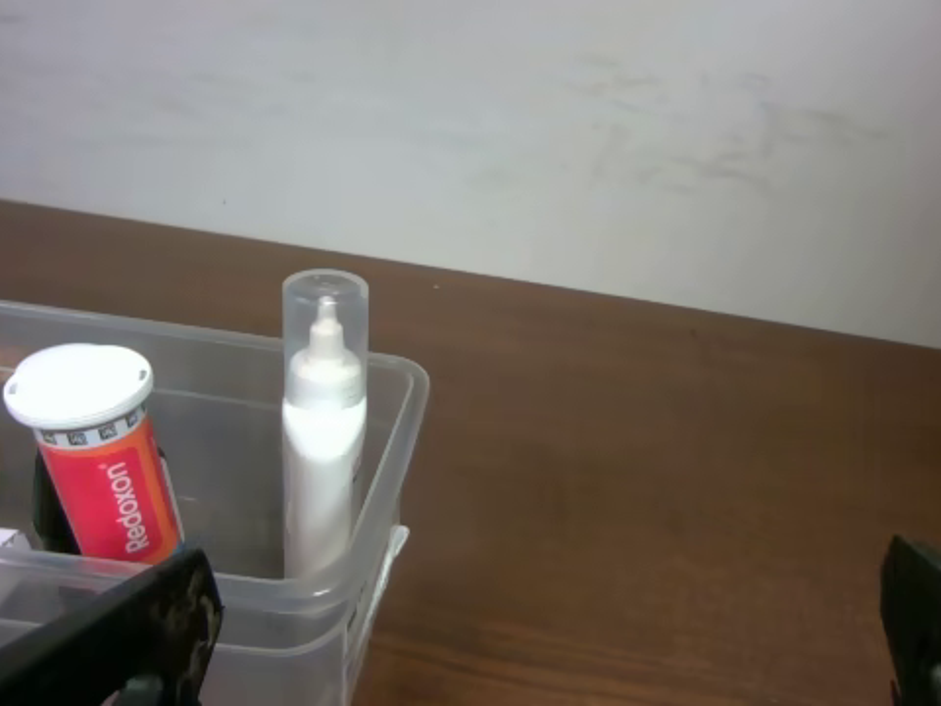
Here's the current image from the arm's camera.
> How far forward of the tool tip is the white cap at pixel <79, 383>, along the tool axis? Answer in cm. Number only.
8.7
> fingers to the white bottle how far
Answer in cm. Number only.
15.8
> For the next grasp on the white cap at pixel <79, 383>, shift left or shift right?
left
